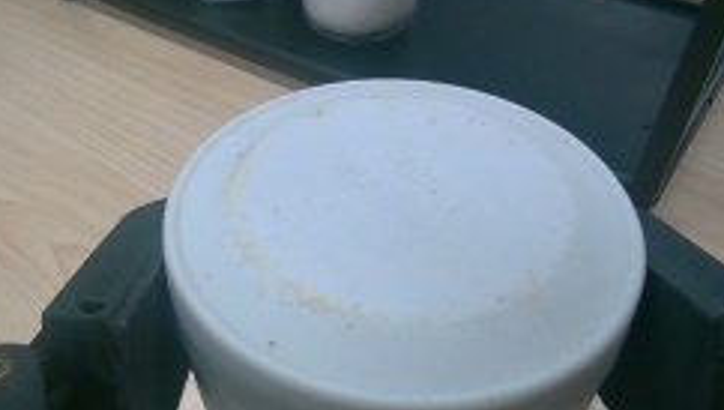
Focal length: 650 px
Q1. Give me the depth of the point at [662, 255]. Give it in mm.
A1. 85 millimetres.

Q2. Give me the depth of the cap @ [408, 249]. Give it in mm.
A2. 77 millimetres.

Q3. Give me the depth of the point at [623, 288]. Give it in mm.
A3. 75 millimetres.

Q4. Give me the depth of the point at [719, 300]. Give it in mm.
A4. 76 millimetres.

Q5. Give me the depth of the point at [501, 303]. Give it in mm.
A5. 72 millimetres.

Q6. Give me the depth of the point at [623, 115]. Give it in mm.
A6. 387 millimetres.

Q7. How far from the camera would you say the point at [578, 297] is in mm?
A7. 74 millimetres.

